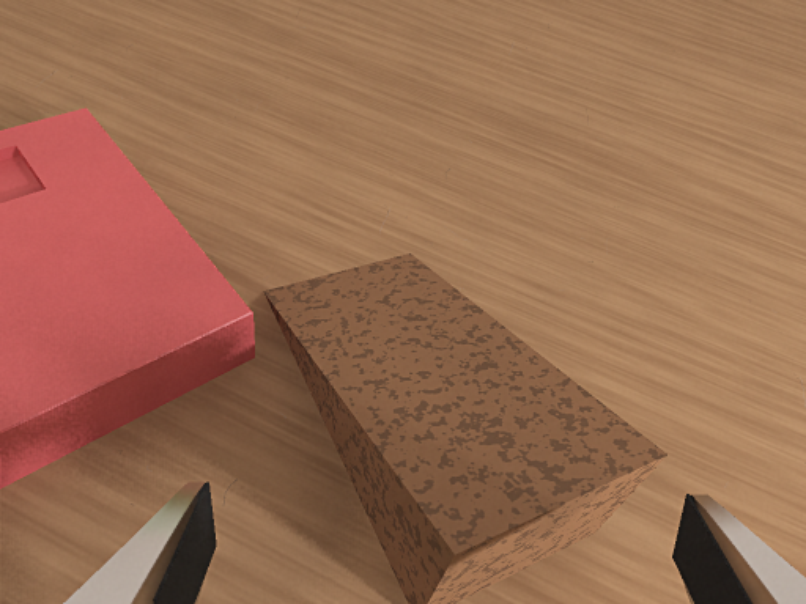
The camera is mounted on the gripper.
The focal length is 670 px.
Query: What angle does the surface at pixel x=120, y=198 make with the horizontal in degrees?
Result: Around 0 degrees.
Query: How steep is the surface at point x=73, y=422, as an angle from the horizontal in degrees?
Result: Around 90 degrees.
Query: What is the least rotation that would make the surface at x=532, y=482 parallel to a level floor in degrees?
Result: Around 22 degrees.
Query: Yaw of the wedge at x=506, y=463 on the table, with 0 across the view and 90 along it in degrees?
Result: Around 64 degrees.
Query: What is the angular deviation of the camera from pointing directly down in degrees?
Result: Around 41 degrees.
